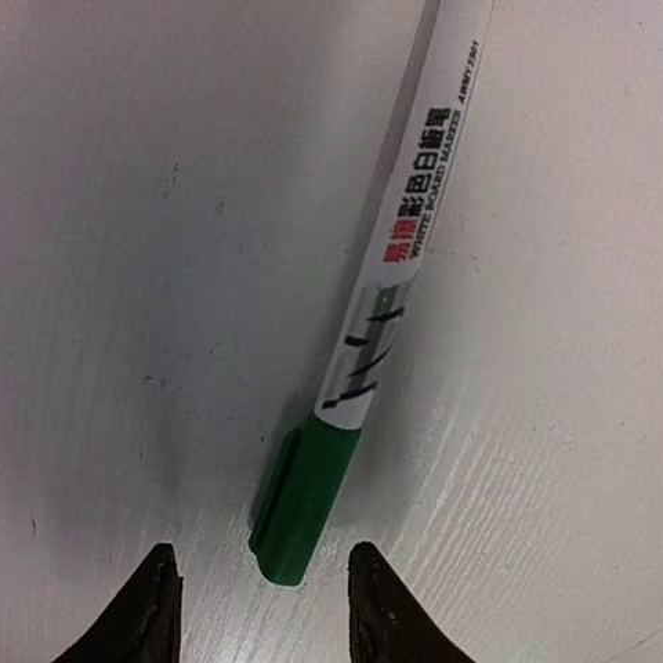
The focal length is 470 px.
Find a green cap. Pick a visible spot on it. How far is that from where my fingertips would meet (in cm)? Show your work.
Where the fingertips would meet: pixel (271, 561), depth ≈ 9.4 cm
Green cap: pixel (314, 459), depth ≈ 9.4 cm
Ahead = object depth - fingertip depth = 9.4 - 9.4 = 0.0 cm
Right of the fingertips ≈ 0.9 cm
Down from the fingertips ≈ -2.4 cm
Straight-line distance = √(ahead² + right² + down²) = √(0.0² + 0.9² + (-2.4)²) = 2.6 cm
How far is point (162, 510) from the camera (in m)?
0.103
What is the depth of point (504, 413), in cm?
10.0
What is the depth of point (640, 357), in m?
0.098
